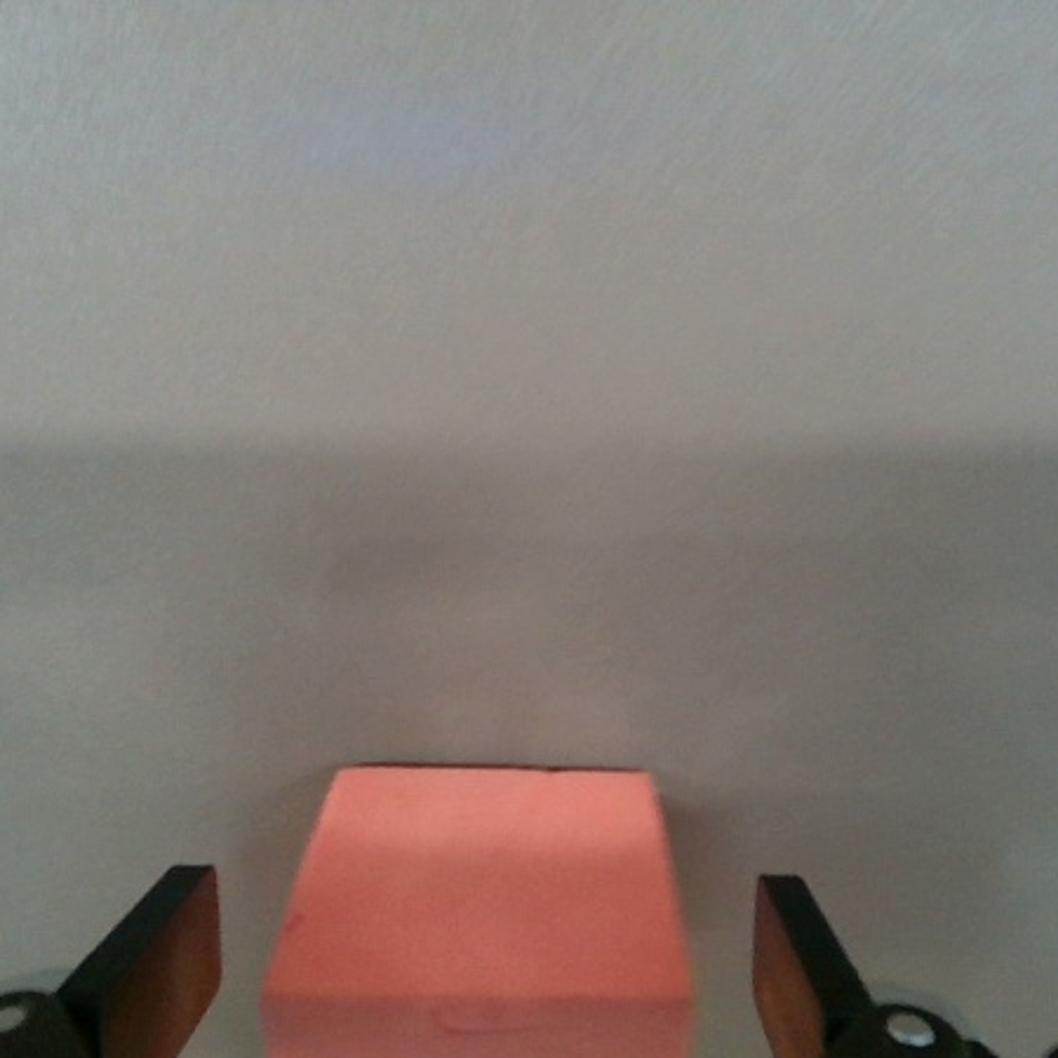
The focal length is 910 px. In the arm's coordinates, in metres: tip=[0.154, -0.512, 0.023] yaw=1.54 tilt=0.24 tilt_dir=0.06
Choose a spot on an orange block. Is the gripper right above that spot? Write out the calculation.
Orange block: pixel (483, 941)
Going straight down, the gripper lands at: (488, 918)
Error right in the picture ≈ 0.001 m
Error up in the picture ≈ 0.011 m (measured in the arm's xy plane; from this camera angle, the point appears below the landing spot)
Picture right, in the arm's axes = (cos(yaw), sin(yaw)) = (cos(1.54), sin(1.54)) = (0.031, 1.000)
Picture up, in the arm's axes = (-sin(yaw), cos(yaw)) = (-1.000, 0.031)
Move = error right × picture right + error up × picture up = 0.001 × (0.031, 1.000) + 0.011 × (-1.000, 0.031) = (-0.011, 0.001) m
Goal = tip + move = (0.154, -0.512) + (-0.011, 0.001) = (0.143, -0.511) m
Length of the move = √((-0.011)² + 0.001²) = 0.011 m
Lined up (within 0.02 m)? 0.011 < 0.02, so yes
